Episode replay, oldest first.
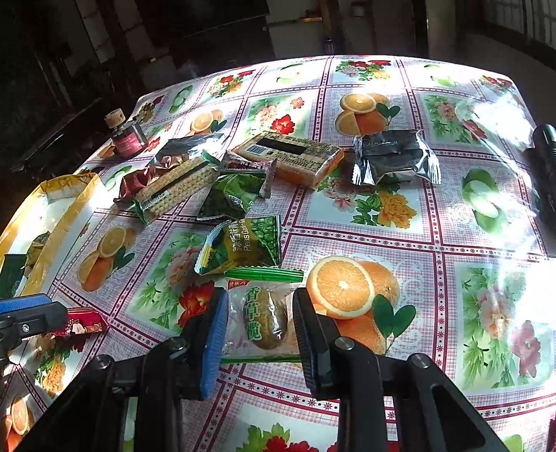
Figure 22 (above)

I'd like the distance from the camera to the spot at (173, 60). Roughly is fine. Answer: Roughly 7 feet from the viewpoint.
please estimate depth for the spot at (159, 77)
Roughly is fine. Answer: About 7 feet.
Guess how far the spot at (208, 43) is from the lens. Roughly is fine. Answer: The camera is 6 feet from the spot at (208, 43).
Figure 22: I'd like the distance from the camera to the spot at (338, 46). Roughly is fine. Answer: Estimated at 5 feet.
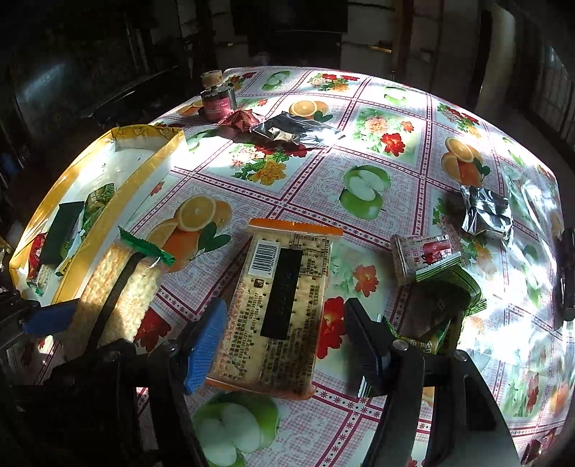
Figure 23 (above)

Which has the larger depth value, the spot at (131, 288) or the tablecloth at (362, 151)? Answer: My answer is the tablecloth at (362, 151).
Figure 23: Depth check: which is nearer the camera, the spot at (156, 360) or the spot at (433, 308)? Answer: The spot at (156, 360) is the nearer one.
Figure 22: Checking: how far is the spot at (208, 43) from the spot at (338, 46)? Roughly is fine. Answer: Approximately 4 feet.
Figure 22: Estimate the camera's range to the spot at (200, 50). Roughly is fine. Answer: That's 6 feet.
